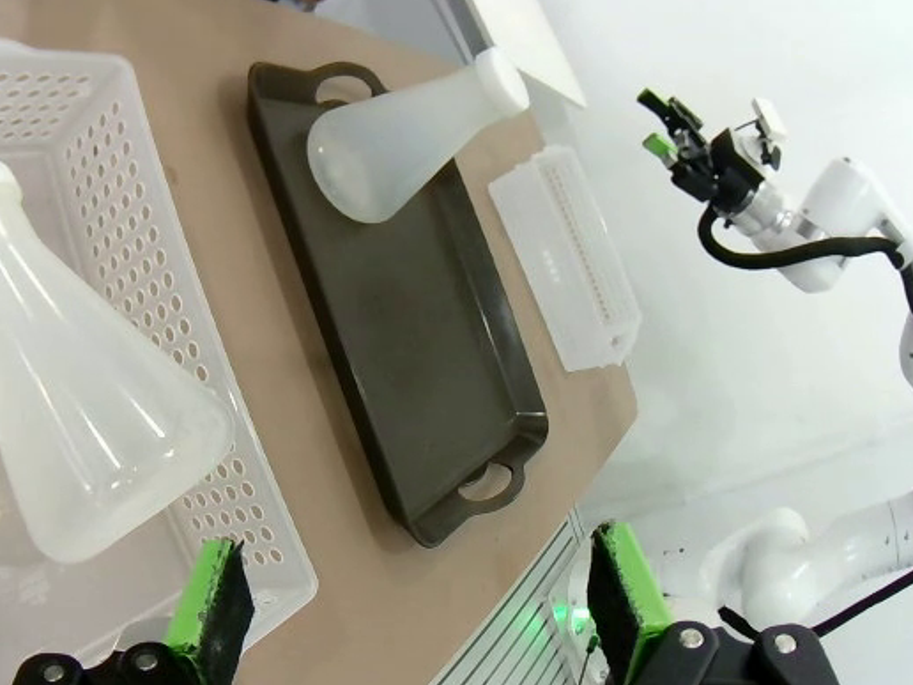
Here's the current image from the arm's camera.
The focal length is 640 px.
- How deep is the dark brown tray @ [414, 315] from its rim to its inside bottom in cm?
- Approximately 2.2 cm.
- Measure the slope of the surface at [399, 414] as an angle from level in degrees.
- Approximately 1°.
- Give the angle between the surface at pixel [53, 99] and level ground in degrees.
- Approximately 84°.
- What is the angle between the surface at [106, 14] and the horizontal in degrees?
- Approximately 0°.
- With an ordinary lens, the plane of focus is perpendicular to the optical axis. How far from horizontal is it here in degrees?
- Approximately 61°.
